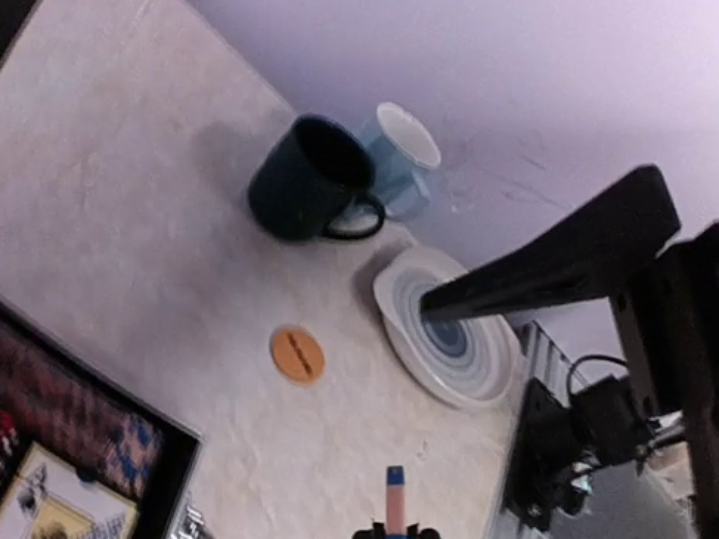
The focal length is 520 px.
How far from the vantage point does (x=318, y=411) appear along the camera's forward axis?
0.390 m

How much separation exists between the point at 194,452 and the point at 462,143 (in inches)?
19.65

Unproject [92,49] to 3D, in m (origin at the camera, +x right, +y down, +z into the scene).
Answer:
(-0.264, -0.217, 0.437)

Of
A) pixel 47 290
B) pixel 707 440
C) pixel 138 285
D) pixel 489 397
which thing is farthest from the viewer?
pixel 489 397

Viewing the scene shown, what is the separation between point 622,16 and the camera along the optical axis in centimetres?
48.3

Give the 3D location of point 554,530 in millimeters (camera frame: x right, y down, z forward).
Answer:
(206, 278, 481)

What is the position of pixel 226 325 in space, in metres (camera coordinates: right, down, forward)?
(-0.099, 0.041, 0.379)

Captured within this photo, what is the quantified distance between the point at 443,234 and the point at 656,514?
0.552 m

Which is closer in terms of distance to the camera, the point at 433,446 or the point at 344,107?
the point at 433,446

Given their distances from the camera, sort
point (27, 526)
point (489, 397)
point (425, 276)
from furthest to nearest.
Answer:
point (425, 276) → point (489, 397) → point (27, 526)

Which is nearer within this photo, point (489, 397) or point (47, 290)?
point (47, 290)

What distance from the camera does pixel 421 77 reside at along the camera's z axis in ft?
2.006

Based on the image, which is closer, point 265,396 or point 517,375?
point 265,396

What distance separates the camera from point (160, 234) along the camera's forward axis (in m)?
0.384

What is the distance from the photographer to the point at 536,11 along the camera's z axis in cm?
51.9

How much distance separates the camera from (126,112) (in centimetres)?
42.6

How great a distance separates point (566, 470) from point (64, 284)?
1.667 feet

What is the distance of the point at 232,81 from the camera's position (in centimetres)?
56.1

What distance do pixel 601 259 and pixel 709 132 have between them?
525mm

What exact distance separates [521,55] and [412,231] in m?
0.262

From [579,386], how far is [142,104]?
2.158 feet

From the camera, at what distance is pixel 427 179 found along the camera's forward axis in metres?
0.490

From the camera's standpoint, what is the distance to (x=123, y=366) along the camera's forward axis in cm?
30.7
